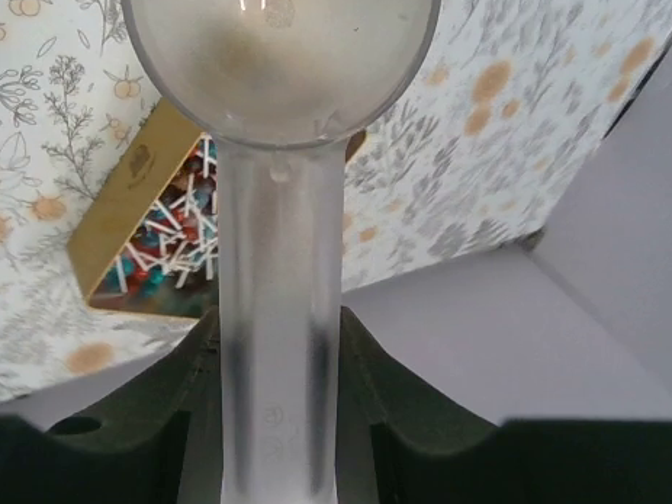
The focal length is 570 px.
Could you work out the distance between point 211,92 and point 462,160?
A: 111.0 inches B: 61.8 inches C: 34.4 inches D: 19.1 inches
-> D
I'd like the distance from the camera to point 421,342.
A: 37.4 inches B: 25.9 inches
-> B
Tell me the distance between the camera and point 646,257.
A: 13.8 inches B: 27.4 inches
-> B
Looking at this photo, what's the depth of point 247,403?
A: 4.5 inches B: 7.2 inches C: 2.8 inches D: 11.5 inches
-> A
